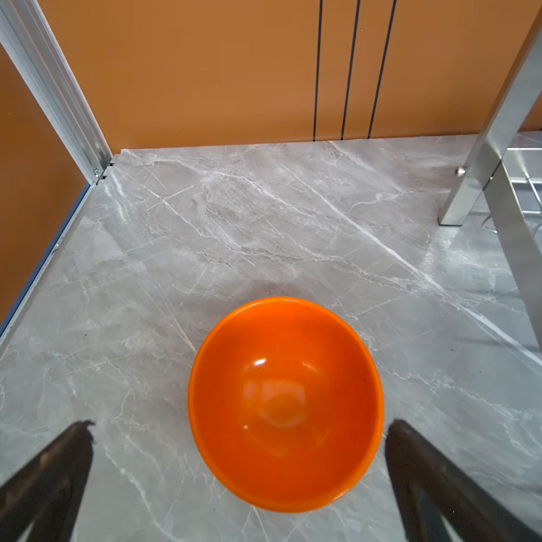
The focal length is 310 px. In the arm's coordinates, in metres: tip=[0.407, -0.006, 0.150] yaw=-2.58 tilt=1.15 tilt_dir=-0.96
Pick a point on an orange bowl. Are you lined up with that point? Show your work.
Orange bowl: pixel (285, 408)
Where the gripper would land if it went straight down: (259, 475)
Gap right in the picture ~ 0.018 m
Gap up in the picture ~ 0.037 m
Picture right, in the arm's axes = (cos(yaw), sin(yaw)) = (cos(-2.58), sin(-2.58)) = (-0.846, -0.533)
Picture up, in the arm's axes = (-sin(yaw), cos(yaw)) = (0.533, -0.846)
Move = gap right * picture right + gap up * picture up = 0.018 * (-0.846, -0.533) + 0.037 * (0.533, -0.846) = (0.004, -0.041) m
Target = tip + move = (0.407, -0.006) + (0.004, -0.041) = (0.411, -0.047) m
Length of the move = sqrt(0.004**2 + (-0.041)**2) = 0.041 m
Lined up (within 0.02 m)? 0.041 >= 0.02, so no
